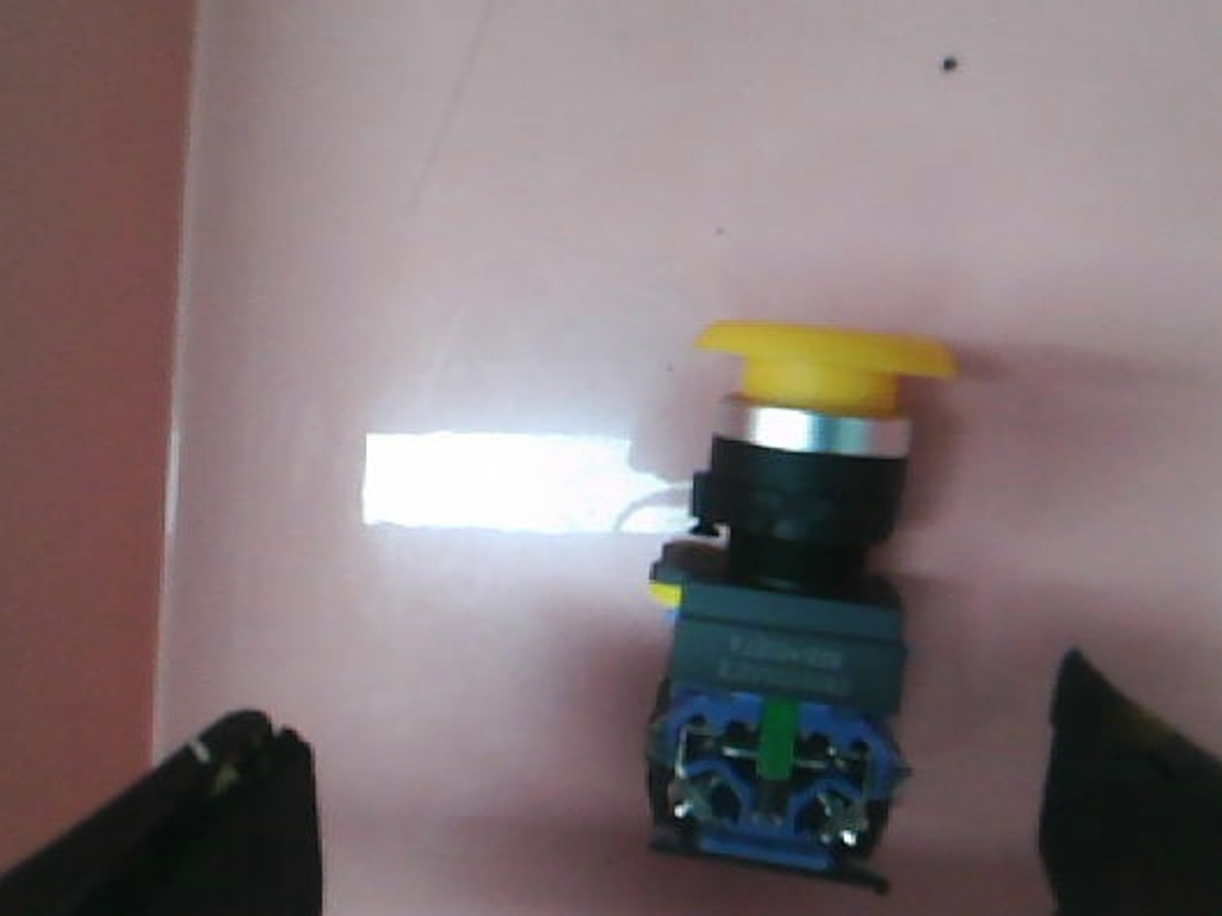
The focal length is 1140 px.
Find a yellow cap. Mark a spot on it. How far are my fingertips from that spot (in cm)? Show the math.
Where the fingertips would meet: pixel (678, 787), depth: about 11.7 cm
Yellow cap: pixel (833, 372), depth: about 16.3 cm
Ahead = object depth - fingertip depth = 16.3 - 11.7 = 4.6 cm
Right of the fingertips: about 2.3 cm
Down from the fingertips: about -4.7 cm
Straight-line distance = sqrt(ahead^2 + right^2 + down^2) = sqrt(4.6^2 + 2.3^2 + (-4.7)^2) = 7.0 cm
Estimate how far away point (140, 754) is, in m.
0.203
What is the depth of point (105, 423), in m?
0.188
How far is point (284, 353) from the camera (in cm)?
20.3
